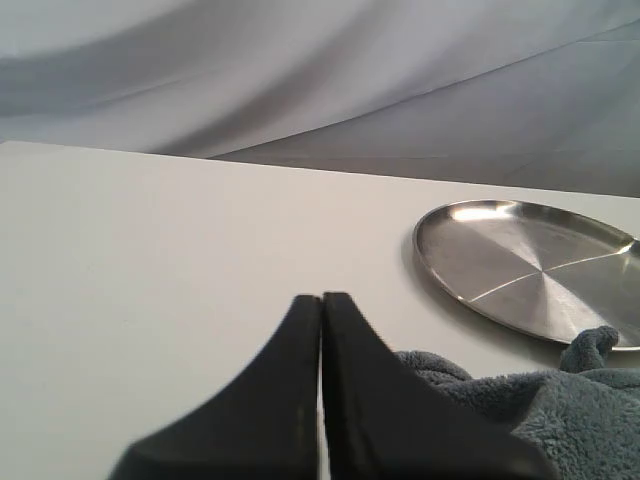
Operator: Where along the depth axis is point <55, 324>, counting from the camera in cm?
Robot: 38.6 cm
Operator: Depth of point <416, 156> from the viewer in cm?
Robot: 118.6 cm
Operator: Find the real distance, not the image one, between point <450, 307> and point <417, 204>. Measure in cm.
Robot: 20.1 cm
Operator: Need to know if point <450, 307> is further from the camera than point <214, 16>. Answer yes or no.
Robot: No
